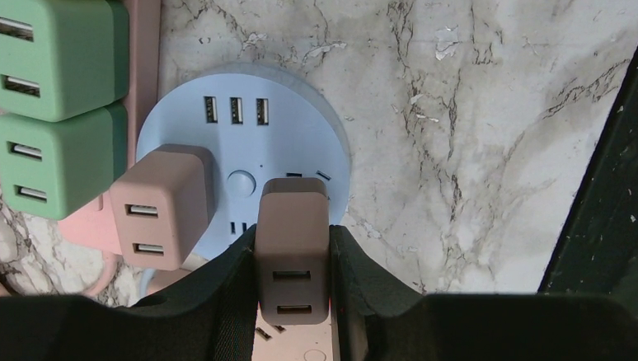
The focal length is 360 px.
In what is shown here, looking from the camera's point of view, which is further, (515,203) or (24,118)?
(515,203)

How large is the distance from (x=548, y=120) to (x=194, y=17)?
0.611ft

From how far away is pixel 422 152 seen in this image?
197 millimetres

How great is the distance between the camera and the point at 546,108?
0.603 feet

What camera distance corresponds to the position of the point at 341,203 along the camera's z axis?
180 millimetres

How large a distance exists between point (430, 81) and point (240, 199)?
11.3cm

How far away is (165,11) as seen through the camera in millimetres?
173

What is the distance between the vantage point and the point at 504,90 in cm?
18.1

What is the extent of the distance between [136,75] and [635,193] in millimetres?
269

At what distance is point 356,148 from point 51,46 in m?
0.139

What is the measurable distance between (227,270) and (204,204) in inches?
3.03

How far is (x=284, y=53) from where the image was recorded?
7.03 inches

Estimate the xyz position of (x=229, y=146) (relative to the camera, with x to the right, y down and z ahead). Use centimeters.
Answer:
(-4.3, -1.6, 17.0)

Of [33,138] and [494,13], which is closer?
[33,138]

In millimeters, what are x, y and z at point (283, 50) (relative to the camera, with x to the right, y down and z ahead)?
(-18, -64, 178)

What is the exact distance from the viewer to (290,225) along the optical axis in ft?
0.406

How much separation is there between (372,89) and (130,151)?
12.4 centimetres

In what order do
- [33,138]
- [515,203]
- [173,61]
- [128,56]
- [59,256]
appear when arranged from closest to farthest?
[33,138] < [128,56] < [173,61] < [515,203] < [59,256]

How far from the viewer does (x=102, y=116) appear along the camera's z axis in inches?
5.76

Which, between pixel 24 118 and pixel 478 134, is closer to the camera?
pixel 24 118

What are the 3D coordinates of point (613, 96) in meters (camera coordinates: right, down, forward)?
(0.147, -0.042, 0.180)

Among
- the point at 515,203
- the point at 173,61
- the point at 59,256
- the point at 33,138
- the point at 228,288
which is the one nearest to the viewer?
the point at 228,288

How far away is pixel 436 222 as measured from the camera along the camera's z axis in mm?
216
